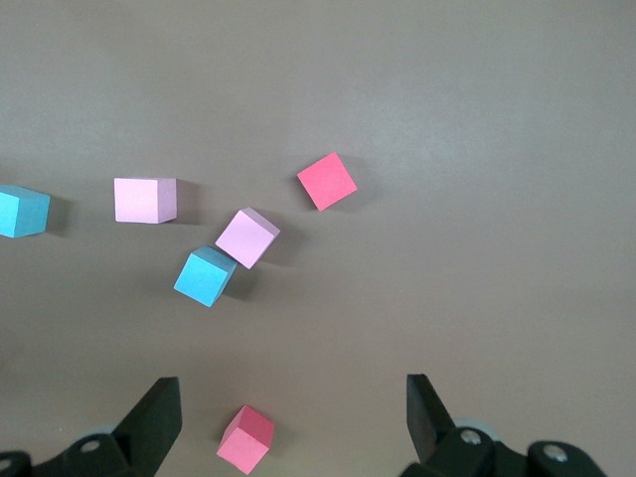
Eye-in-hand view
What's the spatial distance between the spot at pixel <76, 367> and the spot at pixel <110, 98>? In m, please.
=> 0.436
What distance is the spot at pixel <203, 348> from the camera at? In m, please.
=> 0.620
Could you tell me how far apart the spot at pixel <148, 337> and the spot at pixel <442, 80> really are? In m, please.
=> 0.597
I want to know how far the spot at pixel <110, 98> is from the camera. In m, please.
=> 0.560
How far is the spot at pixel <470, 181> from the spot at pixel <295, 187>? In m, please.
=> 0.257
